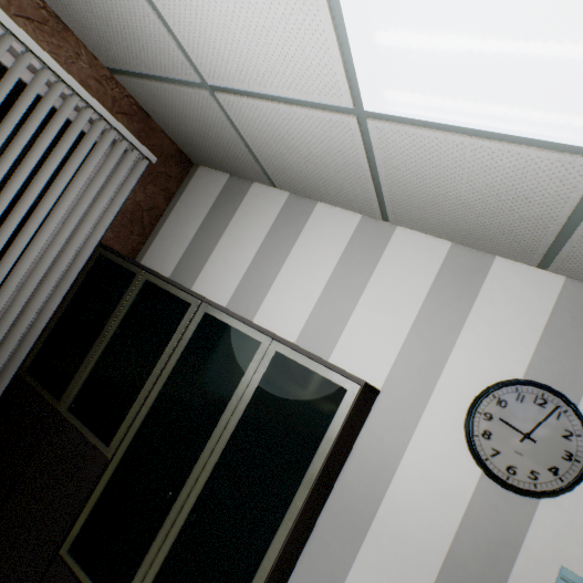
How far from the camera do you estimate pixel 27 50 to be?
215 cm

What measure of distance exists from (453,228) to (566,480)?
4.75ft

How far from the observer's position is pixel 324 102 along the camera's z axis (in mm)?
1715

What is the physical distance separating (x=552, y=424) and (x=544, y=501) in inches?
15.2

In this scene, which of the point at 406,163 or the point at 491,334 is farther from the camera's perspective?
the point at 491,334

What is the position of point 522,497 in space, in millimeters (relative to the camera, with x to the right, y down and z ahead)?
(1192, 1060, 1723)

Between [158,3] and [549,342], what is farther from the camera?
[549,342]

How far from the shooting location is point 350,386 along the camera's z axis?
5.53 ft

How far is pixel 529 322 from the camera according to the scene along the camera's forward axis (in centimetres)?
198

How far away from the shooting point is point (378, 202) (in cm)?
233

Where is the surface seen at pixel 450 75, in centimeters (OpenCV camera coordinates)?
(56, -75, 125)

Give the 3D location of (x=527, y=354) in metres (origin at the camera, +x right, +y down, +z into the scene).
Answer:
(1.34, 0.36, 1.93)

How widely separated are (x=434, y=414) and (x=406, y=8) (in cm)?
189

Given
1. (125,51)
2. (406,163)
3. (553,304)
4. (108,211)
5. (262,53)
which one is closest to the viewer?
(262,53)

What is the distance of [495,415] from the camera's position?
1.84m

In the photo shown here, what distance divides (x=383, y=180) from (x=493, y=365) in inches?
49.1

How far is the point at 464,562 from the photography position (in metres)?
1.72

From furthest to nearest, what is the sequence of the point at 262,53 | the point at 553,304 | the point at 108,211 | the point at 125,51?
1. the point at 108,211
2. the point at 125,51
3. the point at 553,304
4. the point at 262,53

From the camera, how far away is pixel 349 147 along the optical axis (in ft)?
6.36

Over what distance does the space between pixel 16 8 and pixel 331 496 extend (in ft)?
10.9

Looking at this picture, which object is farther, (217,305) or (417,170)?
(217,305)

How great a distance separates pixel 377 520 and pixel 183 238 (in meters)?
2.61

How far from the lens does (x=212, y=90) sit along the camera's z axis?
2.15 meters
